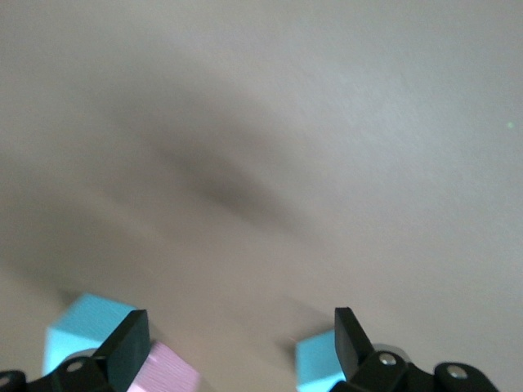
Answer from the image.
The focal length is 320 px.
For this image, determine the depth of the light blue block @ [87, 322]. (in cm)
In this image, the depth of the light blue block @ [87, 322] is roughly 29.2 centimetres.
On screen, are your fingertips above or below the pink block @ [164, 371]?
In the photo, the fingertips are above the pink block @ [164, 371].
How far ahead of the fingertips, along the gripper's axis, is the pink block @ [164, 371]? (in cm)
For the fingertips to be even with the pink block @ [164, 371], the arm must advance 14.3 centimetres.
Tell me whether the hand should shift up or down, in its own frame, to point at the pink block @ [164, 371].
To aim directly at the pink block @ [164, 371], the end effector must shift, in its own frame, down.
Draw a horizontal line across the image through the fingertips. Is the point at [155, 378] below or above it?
The point at [155, 378] appears below the fingertips in the image.
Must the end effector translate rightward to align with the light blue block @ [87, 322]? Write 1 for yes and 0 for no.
0
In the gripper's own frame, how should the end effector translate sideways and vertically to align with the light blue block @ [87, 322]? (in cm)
The sideways and vertical offset from the gripper's axis to the light blue block @ [87, 322] is 15.2 centimetres to the left and 7.2 centimetres down.
